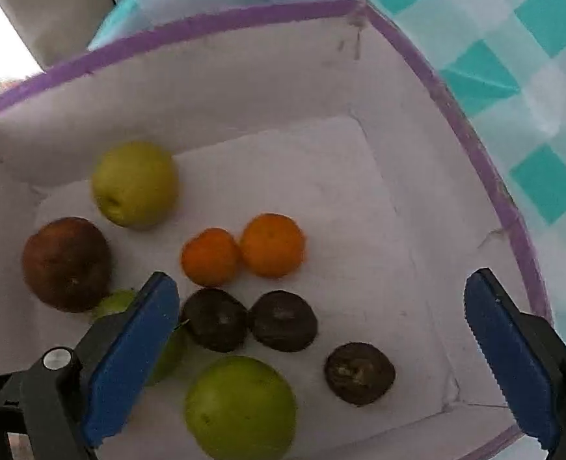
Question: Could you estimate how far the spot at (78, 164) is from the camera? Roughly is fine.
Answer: From the lens, the spot at (78, 164) is about 12 inches away.

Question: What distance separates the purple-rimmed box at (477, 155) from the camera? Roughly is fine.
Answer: The purple-rimmed box at (477, 155) appears at a camera distance of 7 inches.

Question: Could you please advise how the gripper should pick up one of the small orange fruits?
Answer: Close the fingers gently around its sides and lift it slowly so that it isn't bruised or knocked into its neighbour.

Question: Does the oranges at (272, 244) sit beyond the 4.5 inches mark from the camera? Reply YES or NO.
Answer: YES.

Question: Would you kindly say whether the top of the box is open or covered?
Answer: The top of the box is open.

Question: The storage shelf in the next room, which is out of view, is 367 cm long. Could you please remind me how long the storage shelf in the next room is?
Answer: 367 cm

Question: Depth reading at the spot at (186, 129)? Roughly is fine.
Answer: Seen from the camera, the spot at (186, 129) lies at a depth of 12 inches.

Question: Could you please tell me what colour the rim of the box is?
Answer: The rim of the box is purple.

